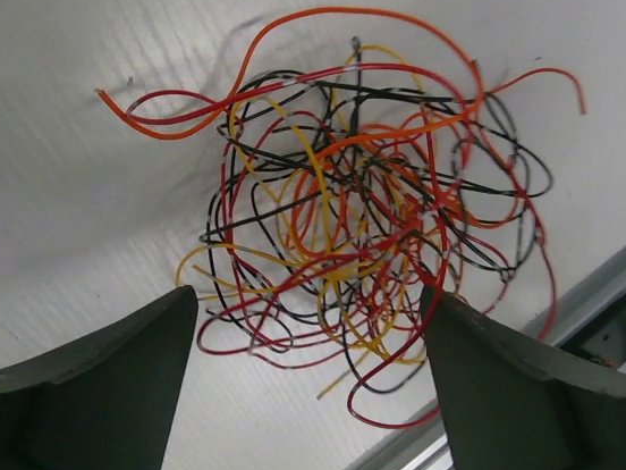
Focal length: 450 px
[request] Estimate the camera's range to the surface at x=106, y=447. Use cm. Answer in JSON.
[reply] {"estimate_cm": 8.1}
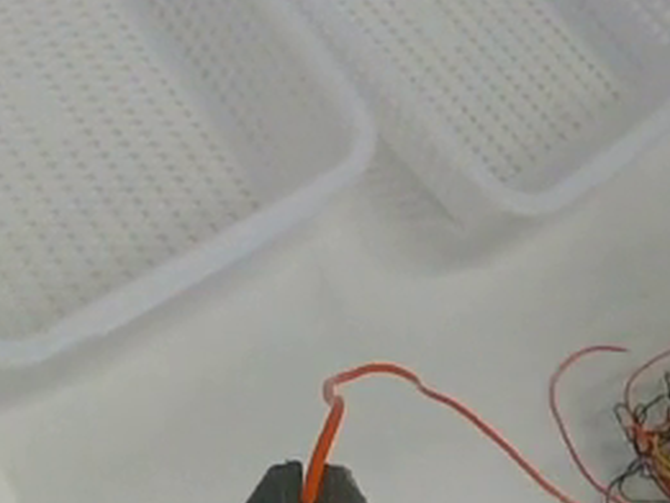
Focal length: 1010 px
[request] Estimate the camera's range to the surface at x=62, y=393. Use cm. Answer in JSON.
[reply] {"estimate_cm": 58.1}
